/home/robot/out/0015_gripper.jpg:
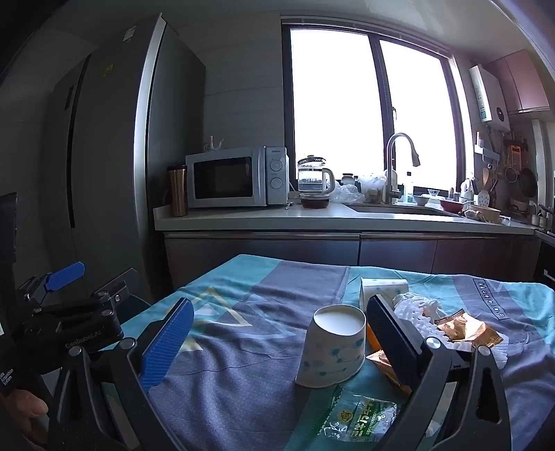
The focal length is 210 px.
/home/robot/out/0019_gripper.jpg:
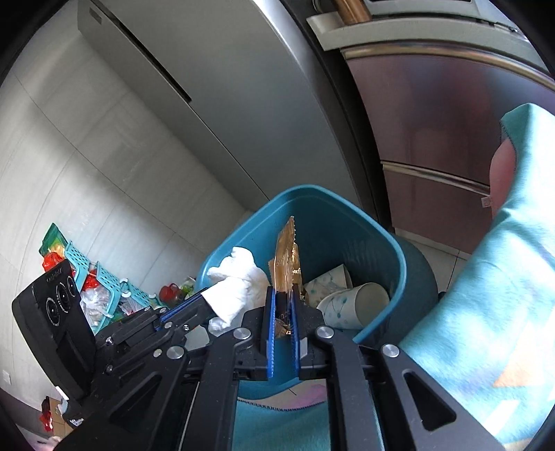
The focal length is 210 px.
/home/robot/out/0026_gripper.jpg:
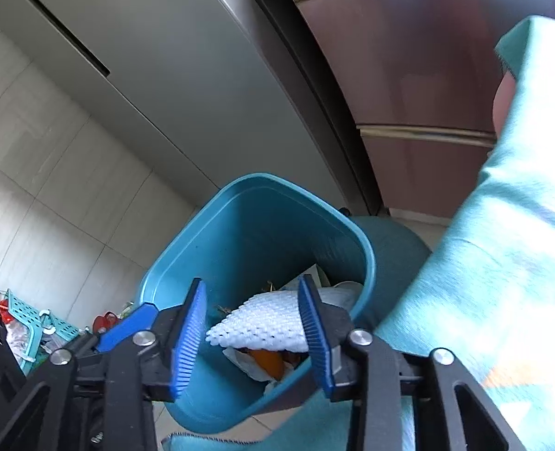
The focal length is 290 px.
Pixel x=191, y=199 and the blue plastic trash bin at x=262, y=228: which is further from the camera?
pixel x=191, y=199
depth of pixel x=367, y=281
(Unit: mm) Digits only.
176
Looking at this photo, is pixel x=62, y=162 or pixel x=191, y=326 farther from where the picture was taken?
pixel x=62, y=162
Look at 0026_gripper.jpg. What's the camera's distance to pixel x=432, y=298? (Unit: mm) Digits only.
105
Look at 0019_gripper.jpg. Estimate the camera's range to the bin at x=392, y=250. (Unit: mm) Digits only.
163
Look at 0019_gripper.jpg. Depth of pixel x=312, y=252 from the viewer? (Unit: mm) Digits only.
341
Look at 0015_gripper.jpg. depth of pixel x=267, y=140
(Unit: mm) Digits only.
1142
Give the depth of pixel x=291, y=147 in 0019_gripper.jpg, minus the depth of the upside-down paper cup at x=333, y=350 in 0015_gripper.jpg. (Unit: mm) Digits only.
399
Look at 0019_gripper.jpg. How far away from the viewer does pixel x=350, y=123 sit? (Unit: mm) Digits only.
453
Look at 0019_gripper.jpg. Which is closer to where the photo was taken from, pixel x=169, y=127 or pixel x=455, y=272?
pixel x=455, y=272
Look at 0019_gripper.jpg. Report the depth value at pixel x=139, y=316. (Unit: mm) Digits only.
160
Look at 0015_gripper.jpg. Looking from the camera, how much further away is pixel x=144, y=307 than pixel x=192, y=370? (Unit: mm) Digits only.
209
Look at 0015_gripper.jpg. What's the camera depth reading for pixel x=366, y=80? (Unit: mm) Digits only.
1080
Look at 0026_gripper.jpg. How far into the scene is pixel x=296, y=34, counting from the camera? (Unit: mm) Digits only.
443
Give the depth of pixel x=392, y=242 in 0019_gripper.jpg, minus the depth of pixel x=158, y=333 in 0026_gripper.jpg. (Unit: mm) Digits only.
79
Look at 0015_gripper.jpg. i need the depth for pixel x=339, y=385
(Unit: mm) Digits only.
173
